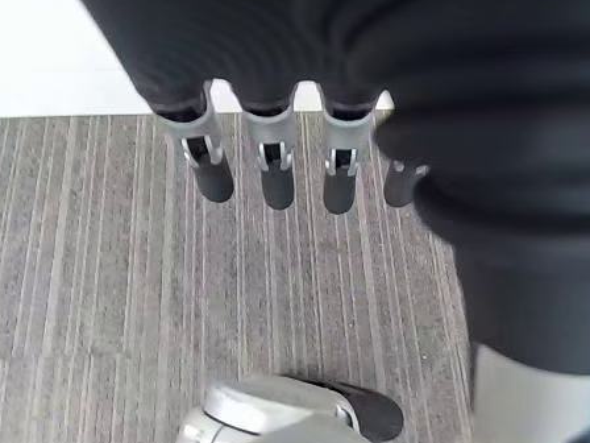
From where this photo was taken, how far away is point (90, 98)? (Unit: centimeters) approx. 70.0 cm
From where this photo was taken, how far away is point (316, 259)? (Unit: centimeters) approx. 62.0 cm
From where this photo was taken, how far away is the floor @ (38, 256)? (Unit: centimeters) approx. 63.6 cm
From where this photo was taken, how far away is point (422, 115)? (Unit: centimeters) approx. 6.2 cm
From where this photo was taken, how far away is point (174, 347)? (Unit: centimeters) approx. 57.9 cm
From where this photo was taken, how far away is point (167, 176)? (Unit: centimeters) approx. 68.2 cm
